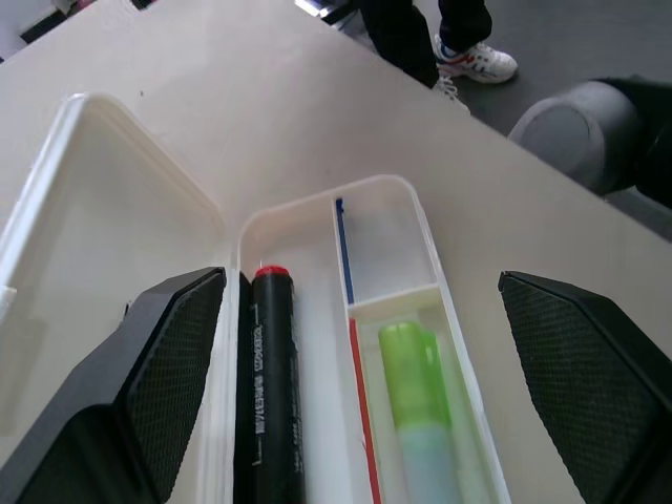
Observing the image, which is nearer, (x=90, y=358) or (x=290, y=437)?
(x=90, y=358)

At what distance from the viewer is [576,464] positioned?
72mm

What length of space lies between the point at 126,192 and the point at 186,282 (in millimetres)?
74

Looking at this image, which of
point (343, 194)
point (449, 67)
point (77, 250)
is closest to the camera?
point (77, 250)

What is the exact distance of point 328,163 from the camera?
22.9cm

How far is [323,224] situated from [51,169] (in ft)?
0.374

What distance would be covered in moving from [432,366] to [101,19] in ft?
1.877

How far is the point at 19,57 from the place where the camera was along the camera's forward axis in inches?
20.31

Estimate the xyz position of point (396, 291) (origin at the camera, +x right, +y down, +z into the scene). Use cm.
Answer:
(2.5, 1.6, 17.0)

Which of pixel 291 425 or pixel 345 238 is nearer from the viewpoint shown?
pixel 291 425

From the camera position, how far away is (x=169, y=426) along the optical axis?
0.069m

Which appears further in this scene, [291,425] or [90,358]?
[291,425]

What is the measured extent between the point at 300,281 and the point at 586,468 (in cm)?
13.7

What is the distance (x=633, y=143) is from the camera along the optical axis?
302 millimetres

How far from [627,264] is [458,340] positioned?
0.221ft

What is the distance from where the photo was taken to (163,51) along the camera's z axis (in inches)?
15.21

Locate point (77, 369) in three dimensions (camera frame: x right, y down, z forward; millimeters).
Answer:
(-38, 17, 61)

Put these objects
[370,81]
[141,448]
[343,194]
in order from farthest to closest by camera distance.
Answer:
1. [370,81]
2. [343,194]
3. [141,448]

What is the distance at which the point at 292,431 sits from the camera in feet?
0.468

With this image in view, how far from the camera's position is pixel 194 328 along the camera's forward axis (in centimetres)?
8.1

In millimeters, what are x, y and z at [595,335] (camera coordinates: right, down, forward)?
(43, 14, 68)

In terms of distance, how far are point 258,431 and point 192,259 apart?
2.90 inches

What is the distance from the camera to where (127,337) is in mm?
65
